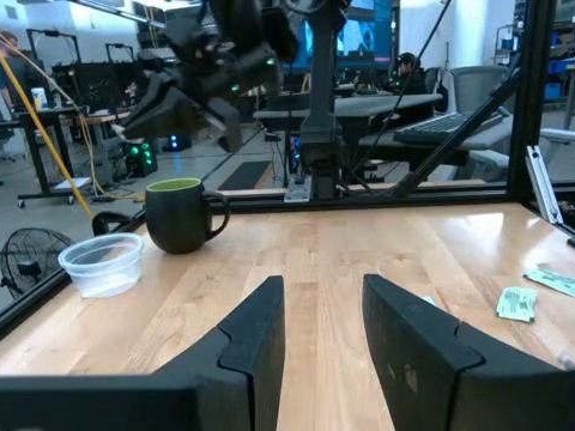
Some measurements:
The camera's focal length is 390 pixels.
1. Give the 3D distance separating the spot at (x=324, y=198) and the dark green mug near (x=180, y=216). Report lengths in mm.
~306 millimeters.
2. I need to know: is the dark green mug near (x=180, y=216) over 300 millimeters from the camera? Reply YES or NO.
YES.
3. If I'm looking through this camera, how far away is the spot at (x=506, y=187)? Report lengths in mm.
~718 millimeters.
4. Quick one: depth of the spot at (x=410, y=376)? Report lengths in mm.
~75 millimeters.
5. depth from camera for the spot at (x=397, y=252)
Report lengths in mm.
~560 millimeters.
